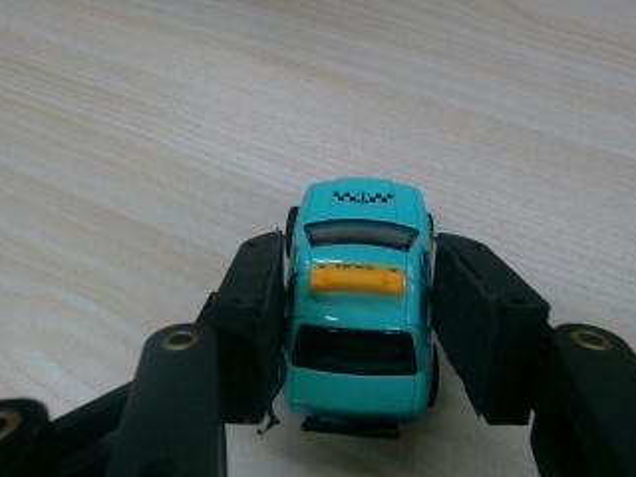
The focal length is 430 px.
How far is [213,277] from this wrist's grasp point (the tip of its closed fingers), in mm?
48

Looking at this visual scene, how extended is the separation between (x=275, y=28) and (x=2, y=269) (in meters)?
0.13

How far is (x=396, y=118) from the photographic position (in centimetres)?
15.1

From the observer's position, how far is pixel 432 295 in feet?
0.31

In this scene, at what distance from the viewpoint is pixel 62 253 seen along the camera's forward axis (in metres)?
0.14

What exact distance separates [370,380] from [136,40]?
6.48 inches

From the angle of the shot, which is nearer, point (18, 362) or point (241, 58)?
point (18, 362)

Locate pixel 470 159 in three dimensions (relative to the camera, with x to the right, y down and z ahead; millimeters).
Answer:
(50, -26, 142)

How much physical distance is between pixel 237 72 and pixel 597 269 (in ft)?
0.46

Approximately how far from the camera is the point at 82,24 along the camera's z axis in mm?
181

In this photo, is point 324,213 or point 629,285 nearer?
point 324,213

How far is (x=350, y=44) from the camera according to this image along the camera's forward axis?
0.17m

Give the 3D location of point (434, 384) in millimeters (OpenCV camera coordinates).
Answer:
(31, 39, 115)

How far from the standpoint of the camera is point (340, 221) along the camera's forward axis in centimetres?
9.2

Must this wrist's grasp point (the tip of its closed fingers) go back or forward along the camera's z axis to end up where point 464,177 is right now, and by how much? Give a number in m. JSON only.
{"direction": "forward", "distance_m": 0.028}

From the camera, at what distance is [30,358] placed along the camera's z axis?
0.419 ft

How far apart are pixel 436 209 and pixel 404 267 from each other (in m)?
0.06

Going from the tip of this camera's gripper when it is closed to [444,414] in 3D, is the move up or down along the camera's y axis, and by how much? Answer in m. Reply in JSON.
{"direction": "down", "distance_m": 0.040}

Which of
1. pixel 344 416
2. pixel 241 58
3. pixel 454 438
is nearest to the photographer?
pixel 344 416

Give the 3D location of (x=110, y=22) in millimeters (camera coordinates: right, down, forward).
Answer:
(-87, -90, 181)

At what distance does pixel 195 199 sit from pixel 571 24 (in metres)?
0.15

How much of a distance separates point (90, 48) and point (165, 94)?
0.04 meters

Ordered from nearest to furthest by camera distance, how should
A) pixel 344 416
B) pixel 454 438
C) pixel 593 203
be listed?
pixel 344 416, pixel 454 438, pixel 593 203

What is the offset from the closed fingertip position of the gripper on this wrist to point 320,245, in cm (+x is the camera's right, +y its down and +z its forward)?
(-1.0, -0.5, -2.2)

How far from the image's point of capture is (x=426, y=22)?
0.17 meters

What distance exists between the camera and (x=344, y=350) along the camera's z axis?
0.282 feet
